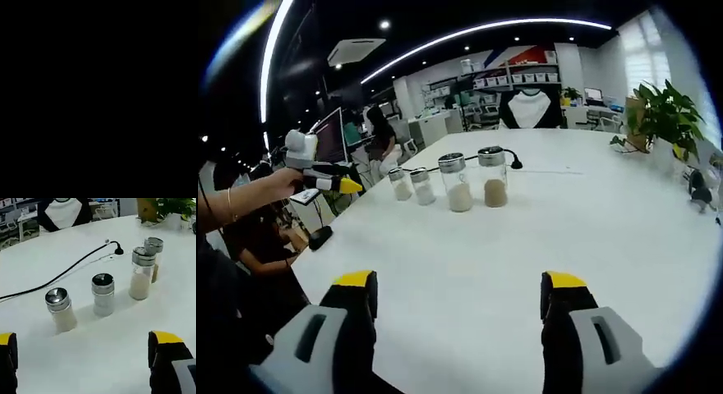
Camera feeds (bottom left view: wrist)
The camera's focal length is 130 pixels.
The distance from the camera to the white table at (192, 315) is 27.0 centimeters.
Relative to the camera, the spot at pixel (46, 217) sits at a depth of 88.3 centimeters.
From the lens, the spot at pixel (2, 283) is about 41.0 centimeters away.
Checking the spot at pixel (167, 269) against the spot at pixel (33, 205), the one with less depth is the spot at pixel (167, 269).
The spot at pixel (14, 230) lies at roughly 293.3 centimeters from the camera.
